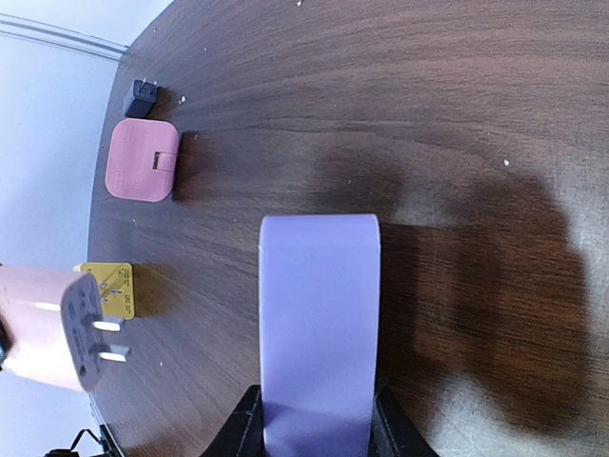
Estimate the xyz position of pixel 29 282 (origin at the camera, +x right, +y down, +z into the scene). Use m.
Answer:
(-0.095, 0.019, 0.080)

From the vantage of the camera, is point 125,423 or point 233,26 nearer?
point 233,26

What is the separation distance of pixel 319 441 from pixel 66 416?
0.78 m

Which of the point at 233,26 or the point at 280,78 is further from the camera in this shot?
the point at 233,26

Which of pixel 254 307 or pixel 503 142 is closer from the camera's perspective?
pixel 503 142

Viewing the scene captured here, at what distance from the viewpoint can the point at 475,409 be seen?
0.09 meters

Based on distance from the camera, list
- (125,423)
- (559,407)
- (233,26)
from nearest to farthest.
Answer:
(559,407) < (233,26) < (125,423)

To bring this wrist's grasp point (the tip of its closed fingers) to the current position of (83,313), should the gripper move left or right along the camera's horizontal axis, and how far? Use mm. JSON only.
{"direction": "left", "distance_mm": 79}

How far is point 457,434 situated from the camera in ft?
0.32

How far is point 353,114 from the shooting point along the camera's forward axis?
13.8 centimetres

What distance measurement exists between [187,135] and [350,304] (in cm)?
21.3

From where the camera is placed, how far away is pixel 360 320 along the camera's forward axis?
8.2cm

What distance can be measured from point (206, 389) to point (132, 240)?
187mm

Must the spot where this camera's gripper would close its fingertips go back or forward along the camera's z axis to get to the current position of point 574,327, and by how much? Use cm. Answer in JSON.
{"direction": "back", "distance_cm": 1.7}

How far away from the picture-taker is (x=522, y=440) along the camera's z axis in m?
0.08

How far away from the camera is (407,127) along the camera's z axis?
12.0cm

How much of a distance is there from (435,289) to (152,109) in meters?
0.33

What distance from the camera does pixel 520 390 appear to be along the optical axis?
0.276 feet

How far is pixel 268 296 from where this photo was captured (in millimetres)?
84

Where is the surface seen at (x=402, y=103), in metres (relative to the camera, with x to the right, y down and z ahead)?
(0.038, -0.050, 0.122)

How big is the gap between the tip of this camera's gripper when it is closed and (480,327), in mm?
61

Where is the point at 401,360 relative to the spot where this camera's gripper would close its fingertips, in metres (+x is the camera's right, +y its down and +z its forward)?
(0.034, -0.002, 0.023)

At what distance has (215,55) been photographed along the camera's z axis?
0.23 meters

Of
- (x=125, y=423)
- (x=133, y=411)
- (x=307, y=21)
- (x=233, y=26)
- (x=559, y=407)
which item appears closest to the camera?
(x=559, y=407)

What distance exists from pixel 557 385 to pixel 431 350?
49 millimetres

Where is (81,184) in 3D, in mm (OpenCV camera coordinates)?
(-423, -79, 494)

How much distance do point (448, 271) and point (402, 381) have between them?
4.7 centimetres
